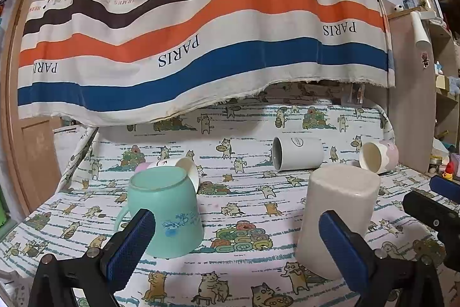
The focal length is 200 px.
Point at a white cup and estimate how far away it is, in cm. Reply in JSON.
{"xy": [292, 153], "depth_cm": 41.7}
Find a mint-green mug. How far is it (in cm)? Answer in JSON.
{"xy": [163, 190], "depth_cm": 18.5}
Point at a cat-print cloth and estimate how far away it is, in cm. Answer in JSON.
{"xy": [240, 294], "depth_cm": 15.2}
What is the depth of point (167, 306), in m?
0.133
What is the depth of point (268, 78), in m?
0.429
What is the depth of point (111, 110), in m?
0.378
